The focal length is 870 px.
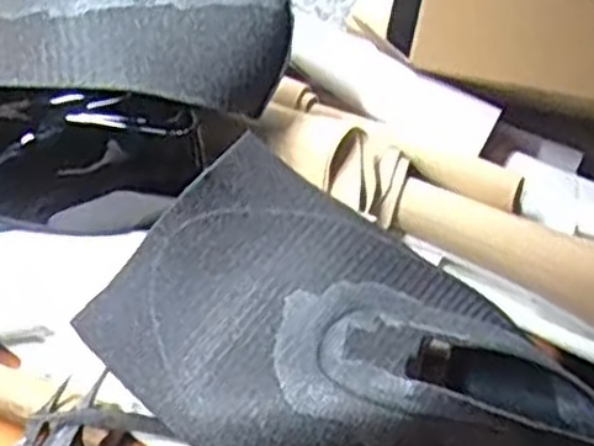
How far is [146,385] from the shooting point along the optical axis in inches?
17.69

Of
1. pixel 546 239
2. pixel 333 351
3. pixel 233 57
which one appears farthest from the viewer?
pixel 546 239

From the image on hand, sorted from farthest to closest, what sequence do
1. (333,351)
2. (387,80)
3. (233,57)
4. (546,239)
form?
(387,80)
(546,239)
(233,57)
(333,351)

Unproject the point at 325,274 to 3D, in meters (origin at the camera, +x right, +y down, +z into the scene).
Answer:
(0.017, 0.029, 0.498)

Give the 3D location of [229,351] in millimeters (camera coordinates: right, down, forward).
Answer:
(-36, 69, 464)

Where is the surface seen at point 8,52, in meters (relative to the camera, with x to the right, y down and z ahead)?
(-0.164, -0.097, 0.495)

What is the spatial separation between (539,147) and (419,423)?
32.0cm

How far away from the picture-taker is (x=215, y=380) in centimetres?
45.1

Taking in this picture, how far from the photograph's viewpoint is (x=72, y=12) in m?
0.499

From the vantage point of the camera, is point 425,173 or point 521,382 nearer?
point 521,382

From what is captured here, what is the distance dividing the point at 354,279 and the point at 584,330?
185 millimetres

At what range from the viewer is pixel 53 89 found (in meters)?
0.492

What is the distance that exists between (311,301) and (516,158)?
0.768 ft

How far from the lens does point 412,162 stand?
597mm

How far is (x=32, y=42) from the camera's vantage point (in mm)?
496

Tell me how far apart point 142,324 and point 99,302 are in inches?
1.01

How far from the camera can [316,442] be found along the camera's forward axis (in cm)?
43.4

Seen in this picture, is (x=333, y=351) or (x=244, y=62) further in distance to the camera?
(x=244, y=62)

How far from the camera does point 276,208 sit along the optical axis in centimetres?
52.2

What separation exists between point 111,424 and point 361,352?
0.141m

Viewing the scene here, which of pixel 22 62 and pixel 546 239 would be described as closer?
pixel 22 62

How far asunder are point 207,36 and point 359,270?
16.1 cm

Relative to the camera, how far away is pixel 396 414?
427mm
